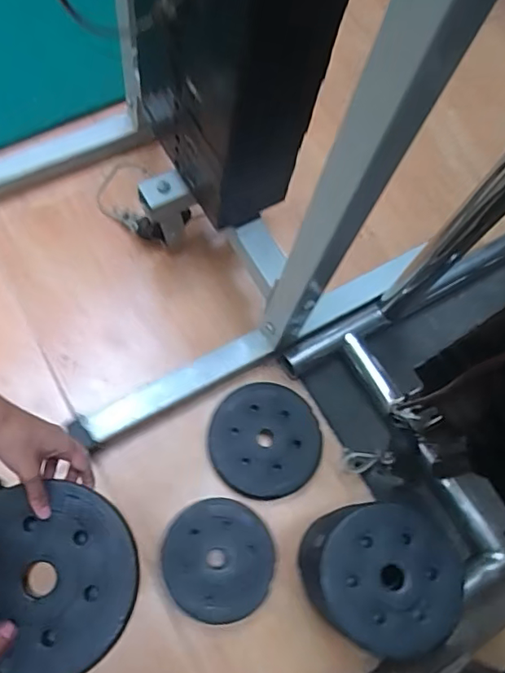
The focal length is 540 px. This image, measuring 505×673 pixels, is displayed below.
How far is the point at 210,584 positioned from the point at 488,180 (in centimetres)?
67.4

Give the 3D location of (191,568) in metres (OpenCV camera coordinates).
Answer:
(-0.095, 0.354, 0.817)

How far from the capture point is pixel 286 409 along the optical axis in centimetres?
95.0

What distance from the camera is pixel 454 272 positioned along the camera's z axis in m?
1.046

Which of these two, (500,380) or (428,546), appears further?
(428,546)

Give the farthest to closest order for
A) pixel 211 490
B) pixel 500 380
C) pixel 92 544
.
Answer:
pixel 211 490, pixel 500 380, pixel 92 544

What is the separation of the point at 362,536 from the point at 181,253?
1.993 feet

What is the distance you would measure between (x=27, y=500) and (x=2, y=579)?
71 millimetres

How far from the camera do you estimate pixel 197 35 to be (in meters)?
0.562

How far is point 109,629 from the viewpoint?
474mm

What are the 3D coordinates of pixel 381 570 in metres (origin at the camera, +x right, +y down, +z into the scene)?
(0.163, 0.303, 0.710)

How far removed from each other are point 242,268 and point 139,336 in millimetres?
234

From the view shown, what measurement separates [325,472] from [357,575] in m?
0.236

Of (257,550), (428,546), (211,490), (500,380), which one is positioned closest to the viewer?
(500,380)

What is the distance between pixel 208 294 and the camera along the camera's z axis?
1.043 m

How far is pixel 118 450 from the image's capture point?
0.943 meters

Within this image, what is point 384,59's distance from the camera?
0.429m

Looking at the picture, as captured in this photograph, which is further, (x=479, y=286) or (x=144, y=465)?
(x=479, y=286)

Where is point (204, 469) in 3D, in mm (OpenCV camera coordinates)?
(-85, 229, 928)

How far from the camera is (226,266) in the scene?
104.8 centimetres

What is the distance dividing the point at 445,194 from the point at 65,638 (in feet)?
3.377

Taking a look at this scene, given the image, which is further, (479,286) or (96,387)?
(479,286)

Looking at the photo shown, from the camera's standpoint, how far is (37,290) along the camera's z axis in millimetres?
1036
